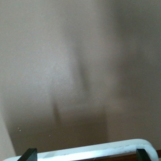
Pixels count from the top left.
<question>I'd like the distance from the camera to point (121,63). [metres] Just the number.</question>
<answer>0.276</answer>
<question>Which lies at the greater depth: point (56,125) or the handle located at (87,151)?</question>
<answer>point (56,125)</answer>
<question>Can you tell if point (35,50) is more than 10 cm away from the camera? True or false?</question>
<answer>true</answer>
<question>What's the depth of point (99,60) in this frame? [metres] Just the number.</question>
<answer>0.279</answer>
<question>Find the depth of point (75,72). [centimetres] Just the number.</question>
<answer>28.6</answer>
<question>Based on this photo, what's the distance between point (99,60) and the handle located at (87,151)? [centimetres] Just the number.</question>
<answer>15.9</answer>
